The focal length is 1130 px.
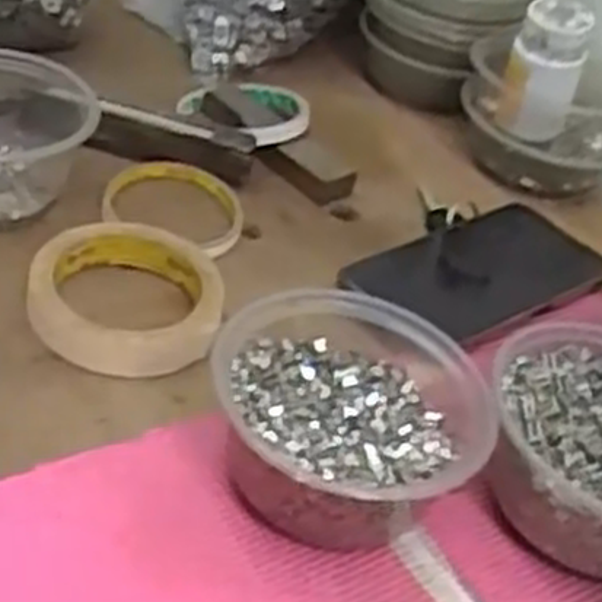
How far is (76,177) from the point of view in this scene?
642 millimetres

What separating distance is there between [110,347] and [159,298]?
6.7 centimetres

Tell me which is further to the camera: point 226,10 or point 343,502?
point 226,10

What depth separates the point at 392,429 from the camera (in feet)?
1.644

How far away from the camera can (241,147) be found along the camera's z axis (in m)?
0.686

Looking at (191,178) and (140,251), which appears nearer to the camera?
(140,251)

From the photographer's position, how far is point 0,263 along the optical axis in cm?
58.0

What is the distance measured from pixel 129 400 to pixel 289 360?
82 mm

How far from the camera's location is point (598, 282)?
67.5 cm

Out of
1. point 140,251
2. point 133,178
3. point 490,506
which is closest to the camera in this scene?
point 490,506

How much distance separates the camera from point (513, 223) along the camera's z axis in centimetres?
76.1

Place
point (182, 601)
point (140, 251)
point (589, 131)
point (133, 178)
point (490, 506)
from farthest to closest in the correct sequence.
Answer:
point (589, 131) → point (133, 178) → point (140, 251) → point (490, 506) → point (182, 601)

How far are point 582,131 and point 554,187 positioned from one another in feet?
0.136

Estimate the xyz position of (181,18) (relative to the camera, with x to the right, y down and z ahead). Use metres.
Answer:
(-0.086, -0.205, 0.801)

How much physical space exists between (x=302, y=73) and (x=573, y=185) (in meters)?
0.207

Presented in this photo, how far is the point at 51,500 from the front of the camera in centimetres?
46.0

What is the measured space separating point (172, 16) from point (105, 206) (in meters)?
0.229

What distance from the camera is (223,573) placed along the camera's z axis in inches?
18.12

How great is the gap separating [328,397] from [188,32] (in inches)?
15.19

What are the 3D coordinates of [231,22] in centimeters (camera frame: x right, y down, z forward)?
(-4.8, -19.5, 77.7)

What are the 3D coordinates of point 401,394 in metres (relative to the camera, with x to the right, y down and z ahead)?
(0.044, 0.041, 0.511)

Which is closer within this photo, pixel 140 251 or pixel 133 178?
pixel 140 251

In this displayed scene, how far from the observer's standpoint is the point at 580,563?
48.8 centimetres
